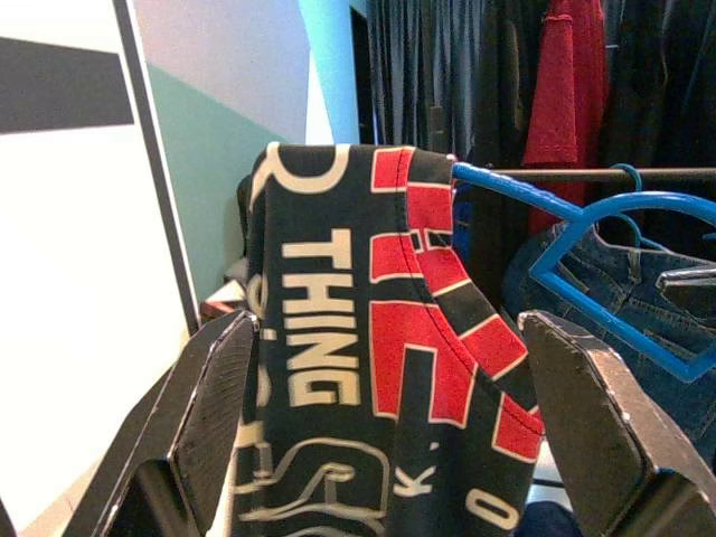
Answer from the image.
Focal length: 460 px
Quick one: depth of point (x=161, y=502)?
3 in.
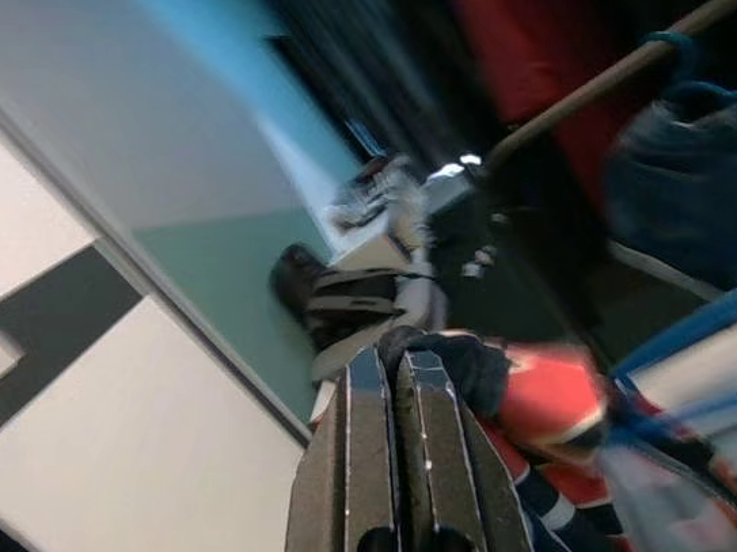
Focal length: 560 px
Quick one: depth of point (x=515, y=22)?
31 in.
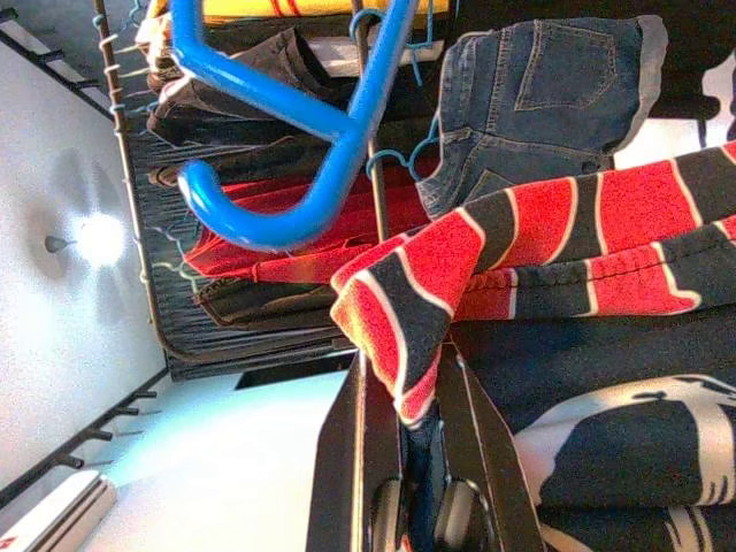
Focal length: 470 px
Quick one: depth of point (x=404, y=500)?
3 in.
